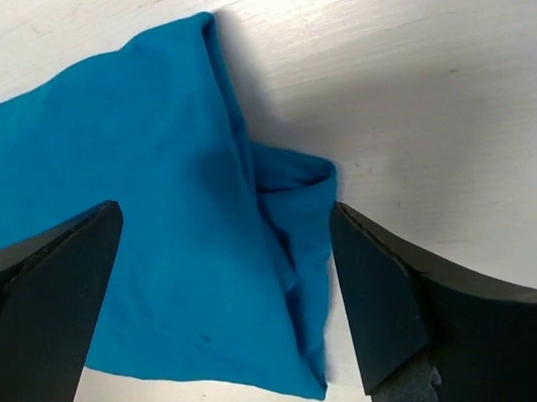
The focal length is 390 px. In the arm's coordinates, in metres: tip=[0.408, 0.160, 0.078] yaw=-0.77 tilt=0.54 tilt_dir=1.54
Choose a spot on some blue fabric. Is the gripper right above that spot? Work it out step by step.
Blue fabric: at (217, 297)
Where the gripper would land: (272, 151)
Offset right in the picture ≈ -0.021 m
Offset up in the picture ≈ -0.089 m
Picture right, in the arm's axes = (cos(yaw), sin(yaw)) = (cos(-0.77), sin(-0.77)) = (0.718, -0.696)
Picture up, in the arm's axes = (-sin(yaw), cos(yaw)) = (0.696, 0.718)
Move = offset right × picture right + offset up × picture up = -0.021 × (0.718, -0.696) + (-0.089) × (0.696, 0.718) = (-0.077, -0.049) m
Target = tip + move = (0.408, 0.160) + (-0.077, -0.049) = (0.331, 0.111) m
Distance to move = √((-0.077)² + (-0.049)²) = 0.091 m
Lined up (within 0.02 m)? 0.091 ≥ 0.02, so no
